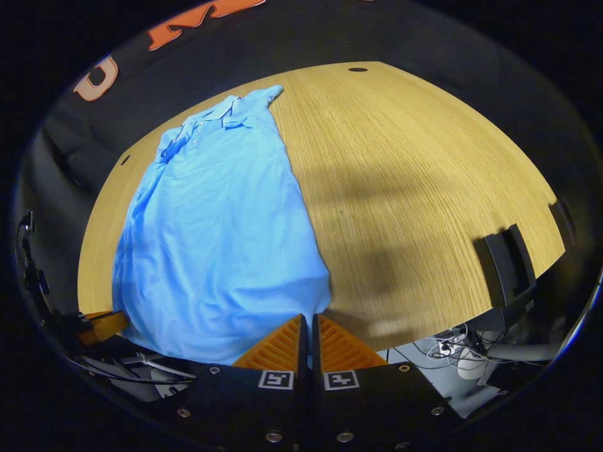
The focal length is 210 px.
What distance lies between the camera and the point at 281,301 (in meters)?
0.146

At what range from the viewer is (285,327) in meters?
0.117

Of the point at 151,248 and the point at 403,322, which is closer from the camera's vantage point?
the point at 403,322

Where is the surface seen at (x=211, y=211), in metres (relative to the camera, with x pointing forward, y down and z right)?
(0.215, -0.019, -0.102)

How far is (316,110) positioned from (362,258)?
27.1 centimetres

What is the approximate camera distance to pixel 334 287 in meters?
0.148

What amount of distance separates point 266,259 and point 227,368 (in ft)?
0.370

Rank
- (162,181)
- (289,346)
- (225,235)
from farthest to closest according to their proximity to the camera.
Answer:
(162,181) → (225,235) → (289,346)

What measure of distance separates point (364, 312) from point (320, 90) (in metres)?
0.426

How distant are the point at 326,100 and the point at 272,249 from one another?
301 millimetres

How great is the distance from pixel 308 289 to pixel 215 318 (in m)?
0.091

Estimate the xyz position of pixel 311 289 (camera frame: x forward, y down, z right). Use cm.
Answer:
(14.7, 5.5, 0.7)

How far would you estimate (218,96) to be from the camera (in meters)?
0.478

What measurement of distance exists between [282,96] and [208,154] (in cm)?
21.4

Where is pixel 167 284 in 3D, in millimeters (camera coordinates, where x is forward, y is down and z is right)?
(180, 72, -150)

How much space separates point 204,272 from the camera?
0.581 ft

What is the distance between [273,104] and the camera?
32.1cm

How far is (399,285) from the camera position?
0.444ft

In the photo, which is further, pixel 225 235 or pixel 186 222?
pixel 186 222

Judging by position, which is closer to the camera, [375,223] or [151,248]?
[375,223]

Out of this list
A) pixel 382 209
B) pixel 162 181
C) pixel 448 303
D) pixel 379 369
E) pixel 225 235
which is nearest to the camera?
pixel 379 369

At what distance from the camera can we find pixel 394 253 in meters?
0.148

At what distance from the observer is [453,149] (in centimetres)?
18.0
